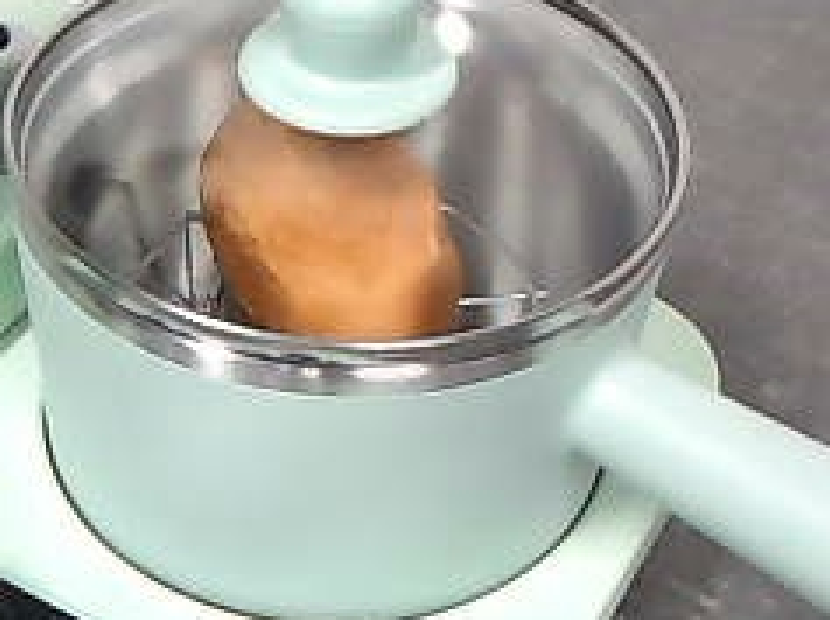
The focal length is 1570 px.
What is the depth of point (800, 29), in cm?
65.7
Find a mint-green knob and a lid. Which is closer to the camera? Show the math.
Mint-green knob: pixel (351, 64), depth ≈ 33.1 cm
Lid: pixel (555, 141), depth ≈ 39.8 cm
Comparison: 33.1 < 39.8
Answer: mint-green knob
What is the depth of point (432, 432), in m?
0.33
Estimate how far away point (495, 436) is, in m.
0.34
